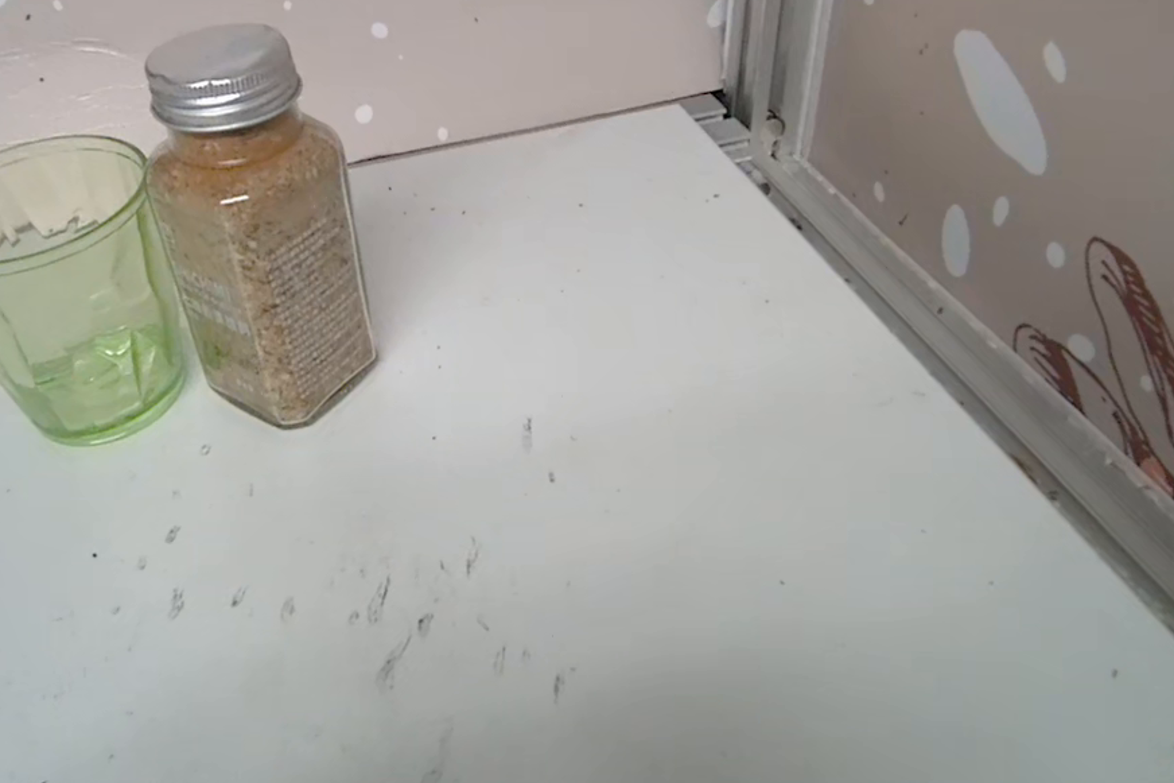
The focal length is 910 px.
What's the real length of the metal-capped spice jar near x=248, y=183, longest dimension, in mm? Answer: About 120 mm, I think.
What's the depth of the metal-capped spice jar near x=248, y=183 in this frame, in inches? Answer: Maybe 10.3 in.
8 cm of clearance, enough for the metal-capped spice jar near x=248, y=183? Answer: yep
